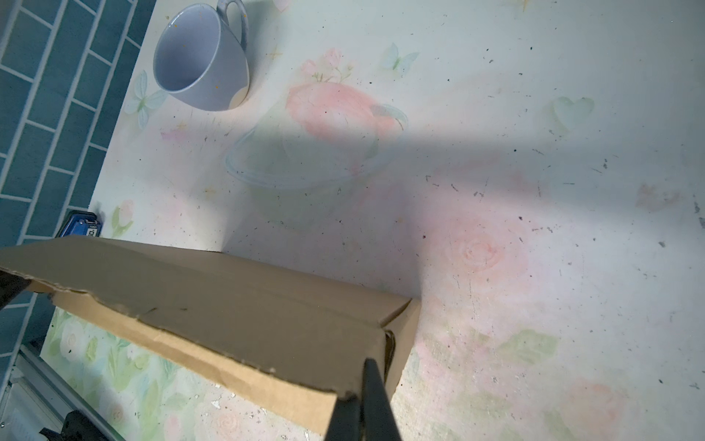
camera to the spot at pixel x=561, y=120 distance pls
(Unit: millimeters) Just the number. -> 254
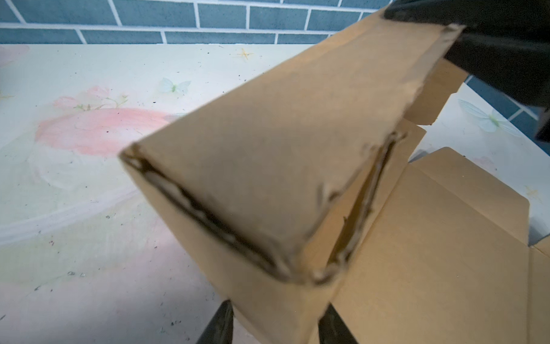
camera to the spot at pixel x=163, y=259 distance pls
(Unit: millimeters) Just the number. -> 171
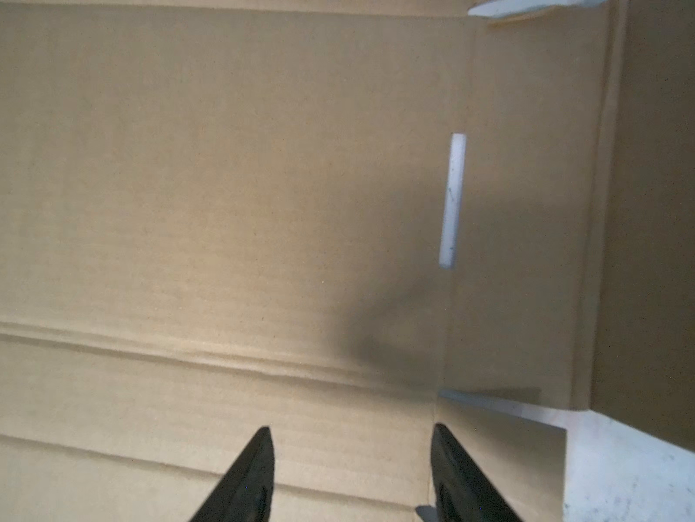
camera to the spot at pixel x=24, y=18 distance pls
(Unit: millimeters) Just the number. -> 159
